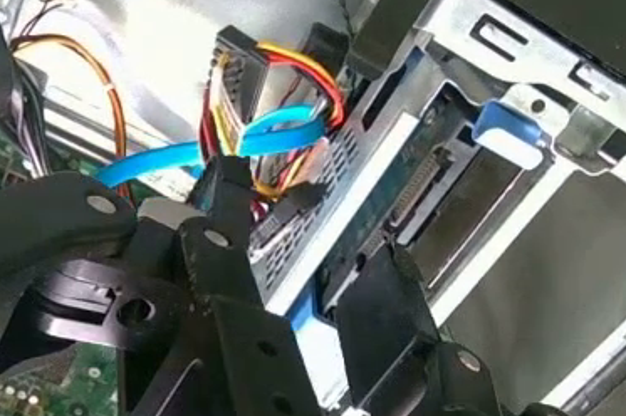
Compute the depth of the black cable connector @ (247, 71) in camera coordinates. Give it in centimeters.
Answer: 18 cm
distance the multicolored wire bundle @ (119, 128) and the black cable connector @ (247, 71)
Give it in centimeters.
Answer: 13 cm
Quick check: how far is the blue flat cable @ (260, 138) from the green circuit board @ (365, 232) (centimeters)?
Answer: 5 cm
